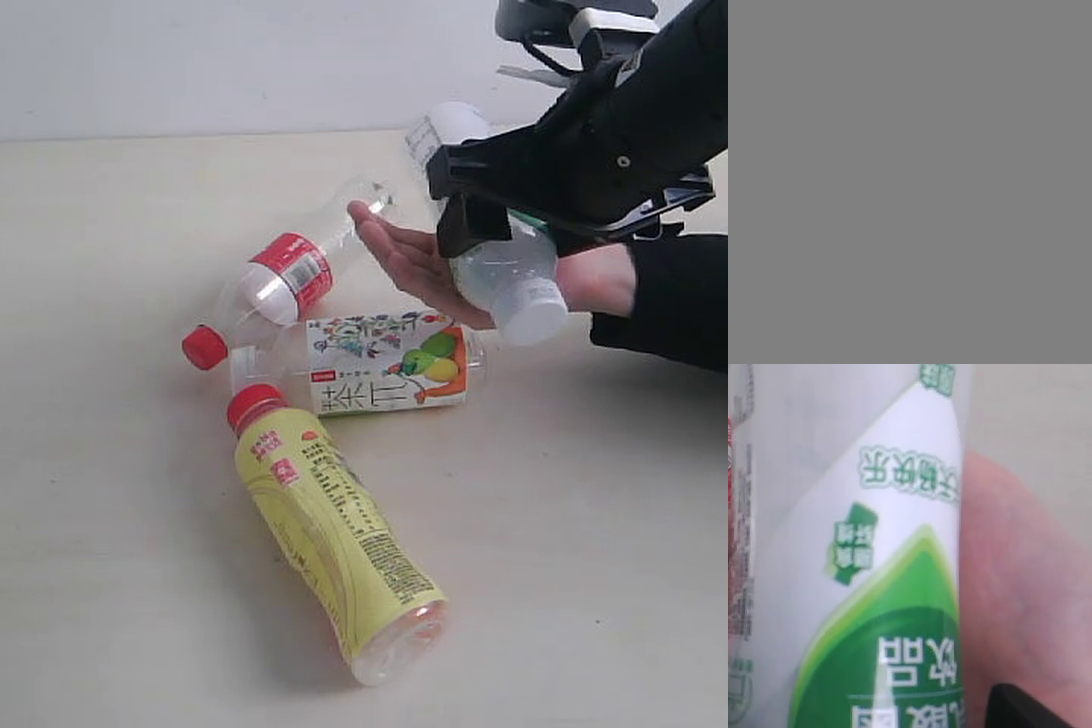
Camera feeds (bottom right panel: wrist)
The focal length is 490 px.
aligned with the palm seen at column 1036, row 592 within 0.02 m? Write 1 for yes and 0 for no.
0

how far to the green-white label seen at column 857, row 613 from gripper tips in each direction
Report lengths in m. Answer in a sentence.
Relative to the gripper's fingertips, the green-white label seen at column 857, row 613 is positioned 0.001 m to the right, 0.036 m up and 0.017 m back.

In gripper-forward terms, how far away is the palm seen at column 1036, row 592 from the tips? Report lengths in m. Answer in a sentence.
Along the gripper's pointing direction, the palm seen at column 1036, row 592 lies ahead of the fingertips by 0.025 m.

